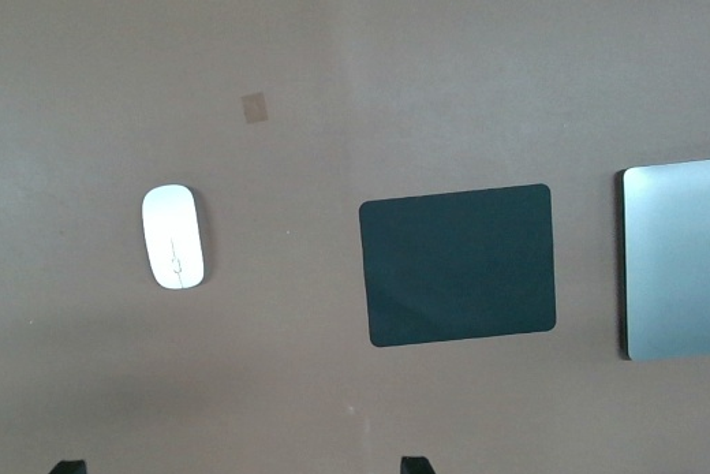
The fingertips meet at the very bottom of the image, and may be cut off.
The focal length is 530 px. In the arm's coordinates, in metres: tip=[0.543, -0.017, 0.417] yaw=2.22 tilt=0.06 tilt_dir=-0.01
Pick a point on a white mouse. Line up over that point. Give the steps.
White mouse: at (171, 227)
Going straight down, the gripper lands at: (284, 273)
Offset right in the image ≈ -0.122 m
Offset up in the image ≈ 0.054 m
Image right, in the arm's axes = (cos(yaw), sin(yaw)) = (cos(2.22), sin(2.22)) = (-0.605, 0.797)
Image up, in the arm's axes = (-sin(yaw), cos(yaw)) = (-0.797, -0.605)
Move = offset right × image right + offset up × image up = -0.122 × (-0.605, 0.797) + 0.054 × (-0.797, -0.605) = (0.031, -0.130) m
Goal = tip + move = (0.543, -0.017) + (0.031, -0.130) = (0.574, -0.147) m
Distance to move = √(0.031² + (-0.130)²) = 0.134 m
Lined up before the move (within 0.02 m)? 0.134 ≥ 0.02, so no
